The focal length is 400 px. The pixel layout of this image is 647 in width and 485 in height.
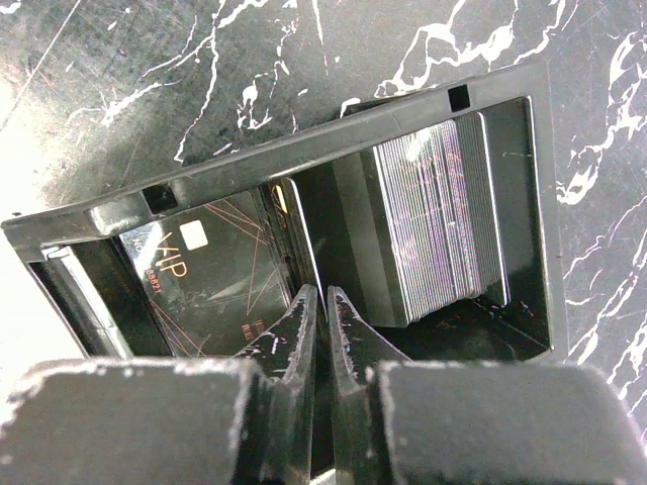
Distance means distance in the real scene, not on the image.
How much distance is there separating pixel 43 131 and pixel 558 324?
21.9 centimetres

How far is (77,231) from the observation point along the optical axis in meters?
0.10

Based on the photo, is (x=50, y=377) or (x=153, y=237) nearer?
(x=50, y=377)

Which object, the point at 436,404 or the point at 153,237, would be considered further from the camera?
the point at 153,237

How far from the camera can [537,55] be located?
8.34 inches

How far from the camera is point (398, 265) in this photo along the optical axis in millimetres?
156

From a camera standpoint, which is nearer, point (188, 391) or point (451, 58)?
point (188, 391)

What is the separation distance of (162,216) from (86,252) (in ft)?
0.16

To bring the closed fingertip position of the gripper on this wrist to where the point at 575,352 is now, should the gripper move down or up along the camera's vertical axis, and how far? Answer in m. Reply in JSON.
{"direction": "down", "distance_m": 0.058}

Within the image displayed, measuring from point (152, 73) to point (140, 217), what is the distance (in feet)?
0.29

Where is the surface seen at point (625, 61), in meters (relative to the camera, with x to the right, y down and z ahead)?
(0.176, -0.110, 0.232)

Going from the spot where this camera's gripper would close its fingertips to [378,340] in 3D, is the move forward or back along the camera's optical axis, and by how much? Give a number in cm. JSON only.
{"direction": "back", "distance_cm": 5.5}

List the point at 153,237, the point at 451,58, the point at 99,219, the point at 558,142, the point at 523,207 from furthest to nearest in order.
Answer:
1. the point at 558,142
2. the point at 451,58
3. the point at 153,237
4. the point at 523,207
5. the point at 99,219

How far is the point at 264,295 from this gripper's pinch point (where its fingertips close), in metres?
0.05

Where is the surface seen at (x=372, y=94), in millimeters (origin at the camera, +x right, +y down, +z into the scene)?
(22, -73, 189)

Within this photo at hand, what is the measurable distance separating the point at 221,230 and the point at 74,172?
0.06 m

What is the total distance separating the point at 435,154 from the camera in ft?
0.49

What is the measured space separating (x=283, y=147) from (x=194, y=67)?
0.09 m

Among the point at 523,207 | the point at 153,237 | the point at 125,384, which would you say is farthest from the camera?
the point at 153,237

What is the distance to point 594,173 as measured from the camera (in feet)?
0.81

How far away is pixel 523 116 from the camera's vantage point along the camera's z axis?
0.13 meters

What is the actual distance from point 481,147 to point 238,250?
0.371 ft

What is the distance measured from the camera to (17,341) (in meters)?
0.17

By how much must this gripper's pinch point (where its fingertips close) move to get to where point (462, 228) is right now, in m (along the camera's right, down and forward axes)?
(0.058, -0.027, 0.014)

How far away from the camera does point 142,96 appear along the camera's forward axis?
0.16 meters

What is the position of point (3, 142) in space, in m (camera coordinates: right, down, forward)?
(-0.123, -0.039, 0.149)

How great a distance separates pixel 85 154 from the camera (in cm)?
15.8
